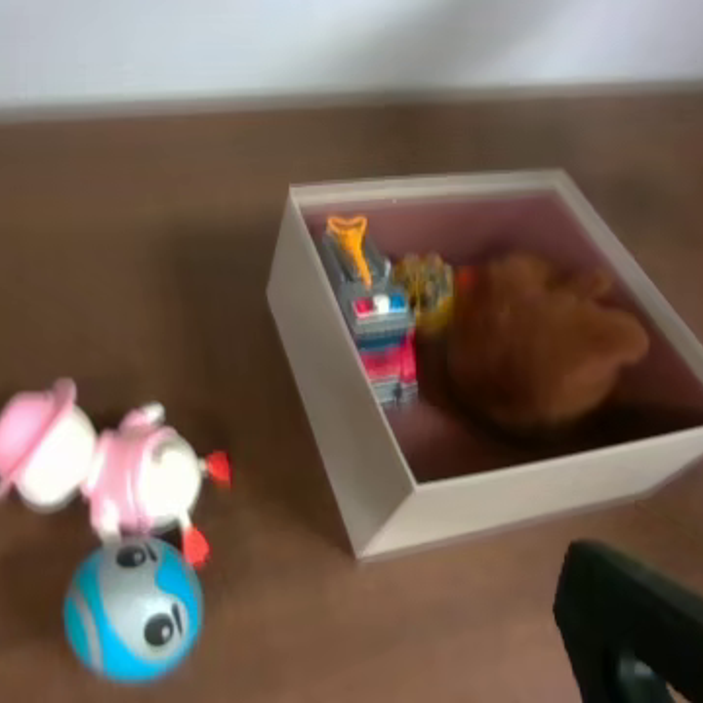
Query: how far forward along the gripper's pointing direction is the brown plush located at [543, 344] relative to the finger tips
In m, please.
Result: 0.245 meters
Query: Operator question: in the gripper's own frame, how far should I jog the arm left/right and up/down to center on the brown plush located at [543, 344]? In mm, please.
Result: Right by 155 millimeters / down by 77 millimeters
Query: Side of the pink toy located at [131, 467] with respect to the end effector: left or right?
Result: Left
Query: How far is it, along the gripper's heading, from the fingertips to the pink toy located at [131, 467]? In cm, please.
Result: 17.5 centimeters
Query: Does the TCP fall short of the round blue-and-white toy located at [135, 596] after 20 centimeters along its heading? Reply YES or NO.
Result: NO
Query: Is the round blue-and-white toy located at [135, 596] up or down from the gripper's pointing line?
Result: Down
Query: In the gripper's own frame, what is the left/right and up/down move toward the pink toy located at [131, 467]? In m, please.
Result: Left by 0.062 meters / down by 0.109 meters
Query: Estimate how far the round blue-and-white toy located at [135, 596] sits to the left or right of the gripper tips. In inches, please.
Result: Left by 2.0 inches
